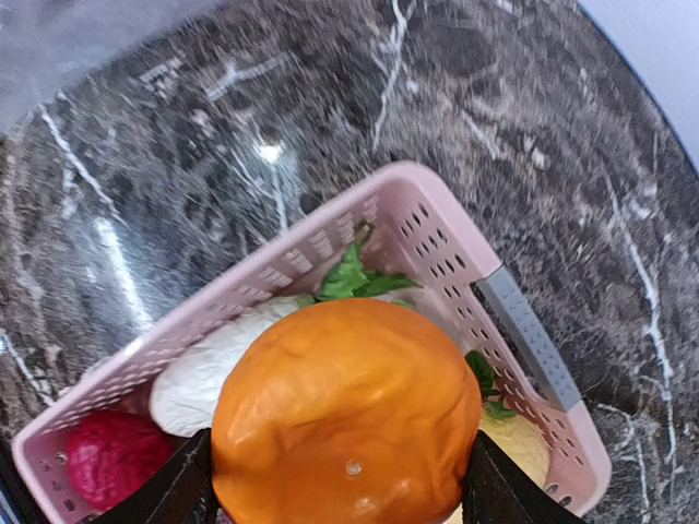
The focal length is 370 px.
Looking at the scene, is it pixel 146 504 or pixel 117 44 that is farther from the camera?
pixel 117 44

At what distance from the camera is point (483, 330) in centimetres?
19.7

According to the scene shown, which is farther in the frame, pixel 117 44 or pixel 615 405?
pixel 117 44

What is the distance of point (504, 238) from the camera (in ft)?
0.787

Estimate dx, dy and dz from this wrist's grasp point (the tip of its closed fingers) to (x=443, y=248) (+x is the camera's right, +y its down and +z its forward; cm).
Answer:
(5.0, -5.9, 8.2)

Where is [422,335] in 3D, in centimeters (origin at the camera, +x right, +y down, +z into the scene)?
(2.0, 1.8, 8.8)

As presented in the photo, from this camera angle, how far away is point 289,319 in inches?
3.63

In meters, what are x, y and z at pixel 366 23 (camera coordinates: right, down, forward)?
(0.022, -0.194, 0.261)

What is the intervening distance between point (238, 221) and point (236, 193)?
20 millimetres

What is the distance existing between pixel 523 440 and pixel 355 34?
301 mm

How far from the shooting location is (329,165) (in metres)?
0.249

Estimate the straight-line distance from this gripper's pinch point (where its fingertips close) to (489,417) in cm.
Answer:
11.3

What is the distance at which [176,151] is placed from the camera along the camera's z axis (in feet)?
0.831

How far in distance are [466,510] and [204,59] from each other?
32.9 cm

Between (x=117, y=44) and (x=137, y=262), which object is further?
(x=117, y=44)

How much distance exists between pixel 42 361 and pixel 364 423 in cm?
30.5

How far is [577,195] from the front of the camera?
9.52 inches

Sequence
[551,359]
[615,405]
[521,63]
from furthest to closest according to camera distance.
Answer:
[521,63] > [615,405] > [551,359]

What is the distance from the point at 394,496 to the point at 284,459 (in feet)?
0.092

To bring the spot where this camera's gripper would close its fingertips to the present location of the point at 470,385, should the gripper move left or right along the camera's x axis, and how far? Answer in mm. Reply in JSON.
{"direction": "right", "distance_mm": 33}

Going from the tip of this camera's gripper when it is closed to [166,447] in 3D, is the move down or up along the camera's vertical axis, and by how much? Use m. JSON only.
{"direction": "down", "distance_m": 0.062}

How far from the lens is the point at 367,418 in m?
0.080

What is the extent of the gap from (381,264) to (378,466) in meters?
0.167

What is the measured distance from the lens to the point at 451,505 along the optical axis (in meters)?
0.079

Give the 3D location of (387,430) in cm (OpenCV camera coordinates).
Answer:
(1.1, 3.8, 7.9)

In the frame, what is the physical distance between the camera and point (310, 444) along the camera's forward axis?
79 millimetres

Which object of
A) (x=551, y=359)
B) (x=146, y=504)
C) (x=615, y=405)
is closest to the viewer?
(x=146, y=504)
